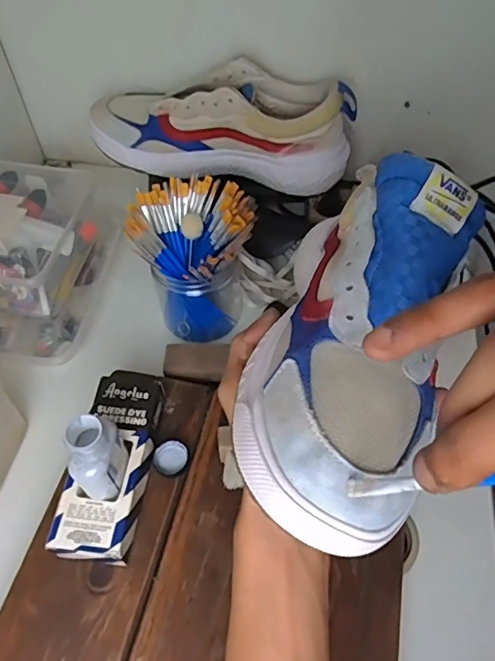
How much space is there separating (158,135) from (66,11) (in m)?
0.209

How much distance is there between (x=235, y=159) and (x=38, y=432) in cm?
35.4

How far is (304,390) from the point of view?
0.232 m

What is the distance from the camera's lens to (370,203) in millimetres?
283

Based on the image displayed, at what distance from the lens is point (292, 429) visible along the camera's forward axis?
221 mm

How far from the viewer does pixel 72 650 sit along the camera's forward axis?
14.08 inches

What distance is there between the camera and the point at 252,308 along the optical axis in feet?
1.864

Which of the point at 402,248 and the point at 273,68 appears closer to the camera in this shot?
the point at 402,248

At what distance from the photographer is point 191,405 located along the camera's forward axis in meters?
0.464

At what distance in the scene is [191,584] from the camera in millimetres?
381

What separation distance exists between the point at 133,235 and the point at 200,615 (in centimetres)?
31.7

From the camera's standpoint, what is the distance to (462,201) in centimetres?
27.2

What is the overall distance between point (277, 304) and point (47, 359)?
0.249m

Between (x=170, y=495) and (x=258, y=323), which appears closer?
(x=258, y=323)

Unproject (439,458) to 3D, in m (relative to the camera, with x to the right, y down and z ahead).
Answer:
(0.059, 0.040, 0.157)

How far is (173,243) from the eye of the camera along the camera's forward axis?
0.506m

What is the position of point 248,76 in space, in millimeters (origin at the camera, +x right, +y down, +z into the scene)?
(2, -279, 555)

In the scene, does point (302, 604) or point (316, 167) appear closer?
point (302, 604)

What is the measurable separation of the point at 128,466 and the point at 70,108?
20.80 inches

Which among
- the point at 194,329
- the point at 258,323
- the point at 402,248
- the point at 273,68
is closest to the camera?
the point at 402,248

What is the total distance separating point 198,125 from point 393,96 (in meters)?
0.240

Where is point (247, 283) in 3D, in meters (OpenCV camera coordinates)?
(0.000, -0.054, 0.588)

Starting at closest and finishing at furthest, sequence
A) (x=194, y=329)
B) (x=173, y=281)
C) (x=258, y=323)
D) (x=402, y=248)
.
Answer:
1. (x=402, y=248)
2. (x=258, y=323)
3. (x=173, y=281)
4. (x=194, y=329)
